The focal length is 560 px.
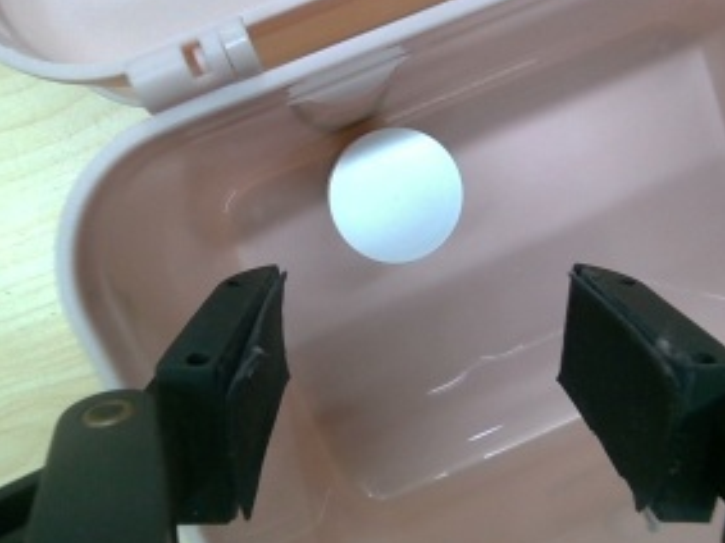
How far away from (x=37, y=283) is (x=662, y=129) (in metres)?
0.257

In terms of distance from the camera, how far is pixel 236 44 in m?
0.086

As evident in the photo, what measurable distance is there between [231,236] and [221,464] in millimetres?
151

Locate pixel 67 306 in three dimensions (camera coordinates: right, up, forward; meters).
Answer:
(-0.048, -0.006, 0.092)

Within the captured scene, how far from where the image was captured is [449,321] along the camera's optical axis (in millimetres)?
230

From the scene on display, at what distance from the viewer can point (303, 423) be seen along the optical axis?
9.11 inches

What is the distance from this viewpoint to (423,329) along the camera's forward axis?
0.754 ft

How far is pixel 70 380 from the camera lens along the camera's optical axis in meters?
0.223

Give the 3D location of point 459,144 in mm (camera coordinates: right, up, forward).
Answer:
(38, 50, 219)

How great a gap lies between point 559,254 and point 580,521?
102 mm

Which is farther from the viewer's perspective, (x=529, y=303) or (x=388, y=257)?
(x=529, y=303)

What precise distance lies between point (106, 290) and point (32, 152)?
0.467 ft

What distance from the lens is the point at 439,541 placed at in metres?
0.211

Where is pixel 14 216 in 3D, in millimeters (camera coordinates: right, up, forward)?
(-133, 21, 213)

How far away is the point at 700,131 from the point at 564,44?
0.227ft

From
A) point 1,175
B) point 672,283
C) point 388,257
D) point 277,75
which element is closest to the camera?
point 277,75

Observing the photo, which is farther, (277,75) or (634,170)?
(634,170)

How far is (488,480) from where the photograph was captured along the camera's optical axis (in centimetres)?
23.2

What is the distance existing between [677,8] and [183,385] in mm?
237

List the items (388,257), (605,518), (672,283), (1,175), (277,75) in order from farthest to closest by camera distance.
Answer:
(672,283)
(1,175)
(605,518)
(388,257)
(277,75)

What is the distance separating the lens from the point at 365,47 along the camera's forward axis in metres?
0.092

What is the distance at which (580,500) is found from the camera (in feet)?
0.659

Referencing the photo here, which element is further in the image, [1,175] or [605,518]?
[1,175]
